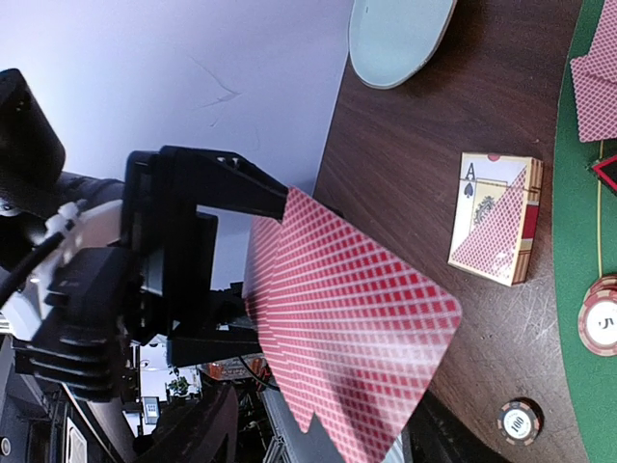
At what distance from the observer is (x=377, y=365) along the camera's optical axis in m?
0.082

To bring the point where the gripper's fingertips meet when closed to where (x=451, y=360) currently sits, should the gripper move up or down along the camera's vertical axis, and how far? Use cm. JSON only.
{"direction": "down", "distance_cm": 6.6}

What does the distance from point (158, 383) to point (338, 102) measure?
3834 mm

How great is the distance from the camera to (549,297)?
0.604 ft

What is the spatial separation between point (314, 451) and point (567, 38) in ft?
2.277

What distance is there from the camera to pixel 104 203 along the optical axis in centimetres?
14.7

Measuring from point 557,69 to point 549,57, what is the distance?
0.51 inches

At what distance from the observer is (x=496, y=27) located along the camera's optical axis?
0.687ft

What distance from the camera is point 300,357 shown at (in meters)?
0.119

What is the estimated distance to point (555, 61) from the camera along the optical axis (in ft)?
0.550

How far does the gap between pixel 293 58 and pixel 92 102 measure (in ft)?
1.063

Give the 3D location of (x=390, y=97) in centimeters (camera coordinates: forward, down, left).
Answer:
(35.0, -15.1, -9.0)

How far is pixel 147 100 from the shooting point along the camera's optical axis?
43.0cm

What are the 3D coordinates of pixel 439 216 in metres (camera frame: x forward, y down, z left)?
(0.290, -0.012, -0.117)

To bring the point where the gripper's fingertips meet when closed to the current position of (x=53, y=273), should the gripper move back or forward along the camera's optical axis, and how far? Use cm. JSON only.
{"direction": "back", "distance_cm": 2.3}

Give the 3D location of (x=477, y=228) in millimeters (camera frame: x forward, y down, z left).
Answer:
(226, -1, -124)

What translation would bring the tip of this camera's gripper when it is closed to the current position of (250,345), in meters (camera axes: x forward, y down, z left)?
(0.068, 0.006, 0.034)

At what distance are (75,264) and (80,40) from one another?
1.536 ft

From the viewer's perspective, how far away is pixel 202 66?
1.410ft

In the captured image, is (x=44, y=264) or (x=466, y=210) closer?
(x=44, y=264)

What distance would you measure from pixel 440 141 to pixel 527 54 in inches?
4.67

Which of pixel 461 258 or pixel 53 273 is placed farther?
pixel 461 258

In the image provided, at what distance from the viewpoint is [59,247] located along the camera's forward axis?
0.082 meters

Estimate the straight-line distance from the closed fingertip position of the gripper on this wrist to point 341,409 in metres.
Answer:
0.008

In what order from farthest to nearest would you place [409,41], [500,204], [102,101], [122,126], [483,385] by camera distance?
[122,126]
[102,101]
[409,41]
[483,385]
[500,204]

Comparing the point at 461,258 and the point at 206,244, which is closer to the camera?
the point at 206,244

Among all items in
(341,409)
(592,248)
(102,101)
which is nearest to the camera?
(341,409)
